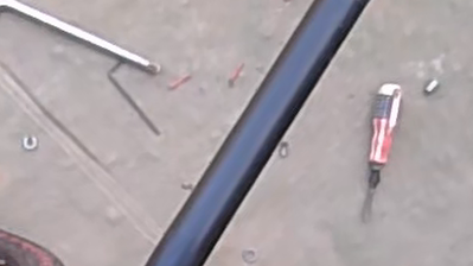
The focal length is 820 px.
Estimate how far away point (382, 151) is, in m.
1.163
